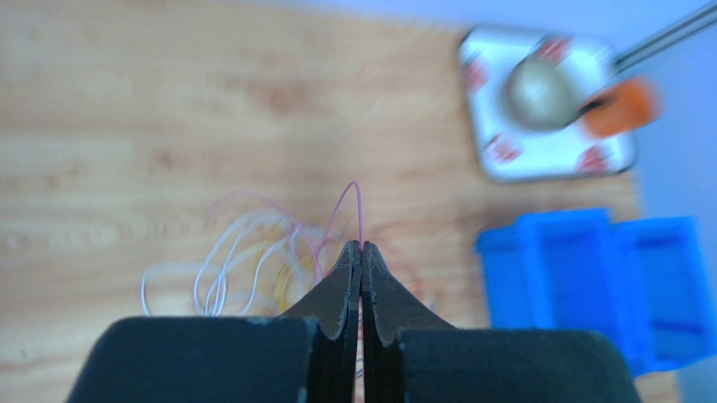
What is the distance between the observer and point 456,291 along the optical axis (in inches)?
21.08

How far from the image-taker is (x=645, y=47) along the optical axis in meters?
0.72

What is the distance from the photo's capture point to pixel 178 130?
44.8 centimetres

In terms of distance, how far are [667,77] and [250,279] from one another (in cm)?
85.0

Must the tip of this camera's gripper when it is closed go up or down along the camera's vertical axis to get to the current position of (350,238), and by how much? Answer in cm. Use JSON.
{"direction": "down", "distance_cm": 2.6}

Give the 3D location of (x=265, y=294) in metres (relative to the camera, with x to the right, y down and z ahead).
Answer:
(-0.121, 0.111, 0.447)

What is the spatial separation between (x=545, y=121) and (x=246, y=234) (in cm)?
50.1

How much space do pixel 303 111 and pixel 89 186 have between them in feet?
0.89

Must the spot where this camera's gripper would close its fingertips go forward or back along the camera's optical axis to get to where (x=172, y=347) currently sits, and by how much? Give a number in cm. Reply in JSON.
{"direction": "back", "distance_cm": 11.8}

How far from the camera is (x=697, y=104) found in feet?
2.17

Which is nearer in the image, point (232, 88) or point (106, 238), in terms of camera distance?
point (106, 238)

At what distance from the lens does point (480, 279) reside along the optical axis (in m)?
0.55

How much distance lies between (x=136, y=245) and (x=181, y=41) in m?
0.27

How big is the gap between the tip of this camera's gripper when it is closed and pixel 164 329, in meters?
0.12

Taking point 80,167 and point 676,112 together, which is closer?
point 80,167

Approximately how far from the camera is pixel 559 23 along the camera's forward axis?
2.106 feet

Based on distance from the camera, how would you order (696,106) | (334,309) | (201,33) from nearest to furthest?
1. (334,309)
2. (201,33)
3. (696,106)

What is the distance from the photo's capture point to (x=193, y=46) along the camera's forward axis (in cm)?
47.0

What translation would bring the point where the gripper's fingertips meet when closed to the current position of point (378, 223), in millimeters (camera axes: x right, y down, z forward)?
(22, 7, 364)

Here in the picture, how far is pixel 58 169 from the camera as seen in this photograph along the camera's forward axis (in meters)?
0.40

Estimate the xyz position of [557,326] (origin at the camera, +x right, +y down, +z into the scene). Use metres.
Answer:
(0.305, 0.191, 0.568)

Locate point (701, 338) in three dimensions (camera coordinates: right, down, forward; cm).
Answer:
(51.1, 20.2, 54.5)

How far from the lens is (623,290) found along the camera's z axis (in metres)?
0.50

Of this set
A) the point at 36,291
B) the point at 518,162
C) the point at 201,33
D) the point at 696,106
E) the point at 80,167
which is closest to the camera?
the point at 36,291

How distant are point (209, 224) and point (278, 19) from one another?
1.004 feet

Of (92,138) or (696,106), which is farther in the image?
(696,106)

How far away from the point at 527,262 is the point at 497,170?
0.18m
